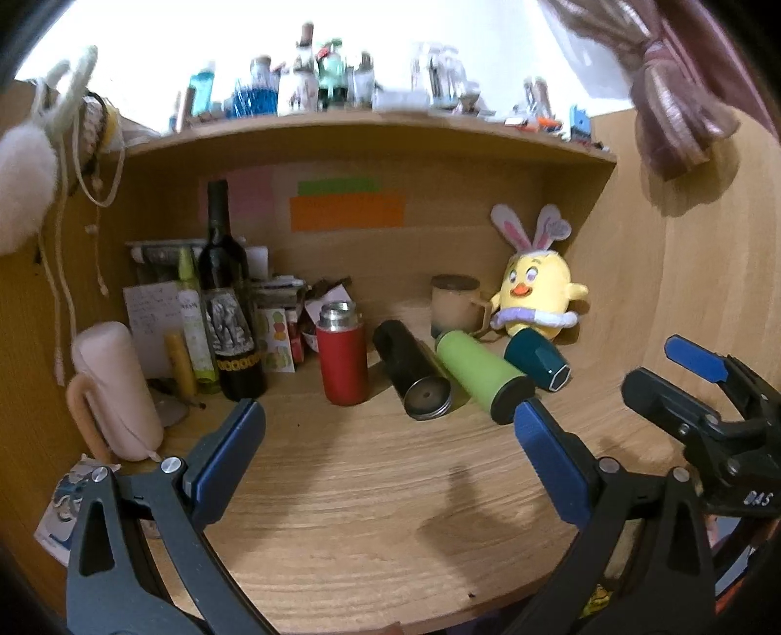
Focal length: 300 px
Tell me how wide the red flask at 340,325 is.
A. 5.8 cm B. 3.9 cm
A
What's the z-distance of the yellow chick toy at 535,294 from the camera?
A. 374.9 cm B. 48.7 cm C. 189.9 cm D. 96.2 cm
B
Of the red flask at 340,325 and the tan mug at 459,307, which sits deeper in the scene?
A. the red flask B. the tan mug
B
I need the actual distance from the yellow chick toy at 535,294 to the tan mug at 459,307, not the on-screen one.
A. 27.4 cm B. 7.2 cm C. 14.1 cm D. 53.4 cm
C
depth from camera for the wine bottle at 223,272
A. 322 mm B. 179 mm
A
